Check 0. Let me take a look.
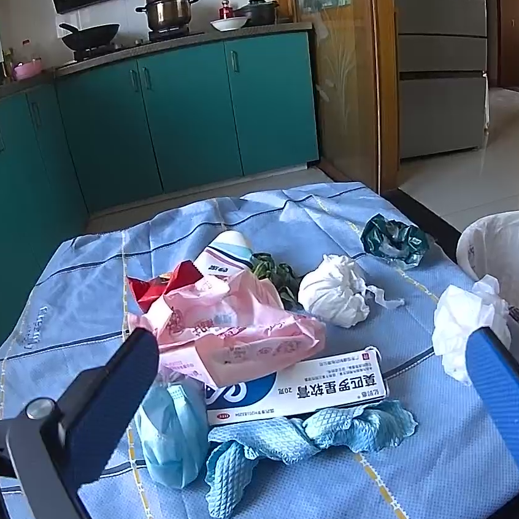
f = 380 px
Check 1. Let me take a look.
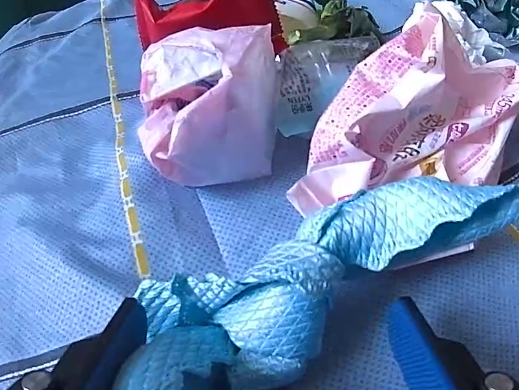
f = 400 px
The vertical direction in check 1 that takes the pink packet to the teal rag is down.
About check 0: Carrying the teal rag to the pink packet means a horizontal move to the left in the frame.
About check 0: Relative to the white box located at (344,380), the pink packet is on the left in the image.
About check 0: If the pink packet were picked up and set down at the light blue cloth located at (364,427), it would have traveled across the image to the right.
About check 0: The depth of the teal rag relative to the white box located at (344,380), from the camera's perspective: farther.
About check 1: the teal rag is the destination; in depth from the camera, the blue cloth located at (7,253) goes closer
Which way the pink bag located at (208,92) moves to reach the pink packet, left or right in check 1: right.
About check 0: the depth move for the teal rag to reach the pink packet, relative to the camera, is closer
